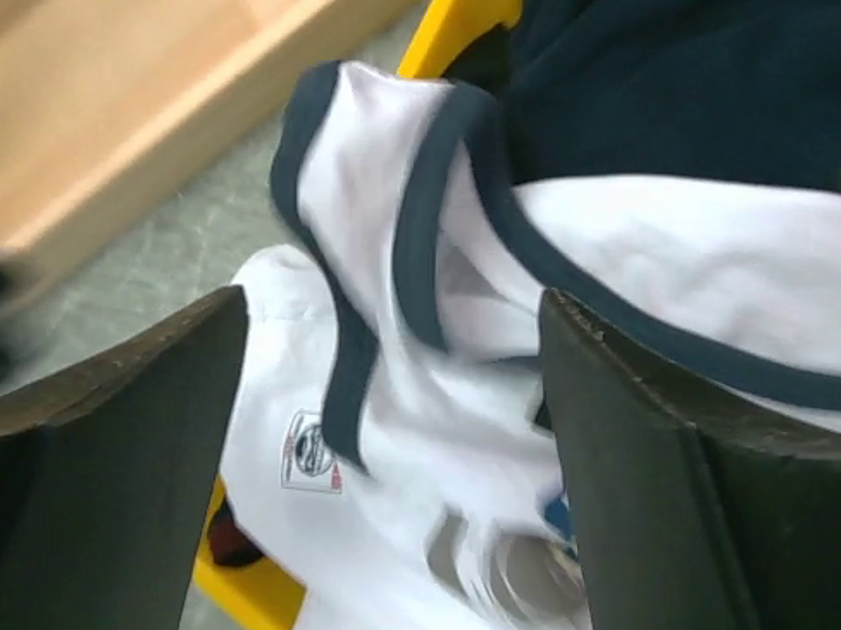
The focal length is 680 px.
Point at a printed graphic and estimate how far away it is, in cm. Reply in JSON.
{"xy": [309, 467], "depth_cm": 29.0}
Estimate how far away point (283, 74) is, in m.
0.408
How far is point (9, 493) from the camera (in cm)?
6.5
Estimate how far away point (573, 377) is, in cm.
11.9
